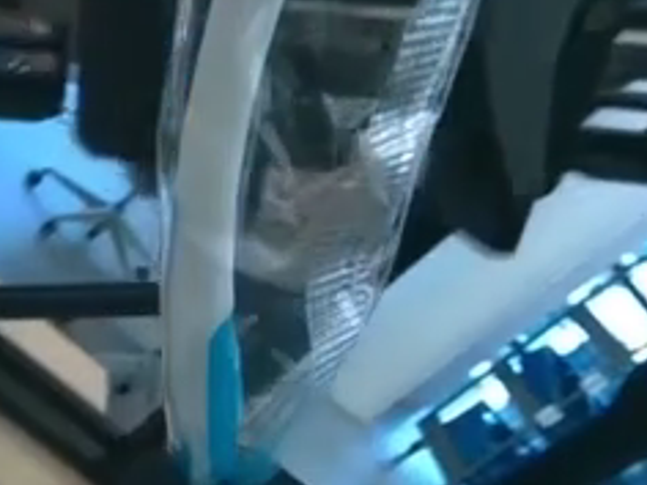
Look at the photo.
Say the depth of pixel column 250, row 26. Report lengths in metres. Around 0.088 m.
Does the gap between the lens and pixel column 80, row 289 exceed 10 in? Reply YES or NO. YES
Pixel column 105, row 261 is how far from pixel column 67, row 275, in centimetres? I get 32.4 cm.
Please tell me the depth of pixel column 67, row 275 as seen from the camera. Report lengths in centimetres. Looks like 326.7 cm.
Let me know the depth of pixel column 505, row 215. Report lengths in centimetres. Roughly 15.3 cm.
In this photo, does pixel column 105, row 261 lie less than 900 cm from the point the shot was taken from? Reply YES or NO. YES
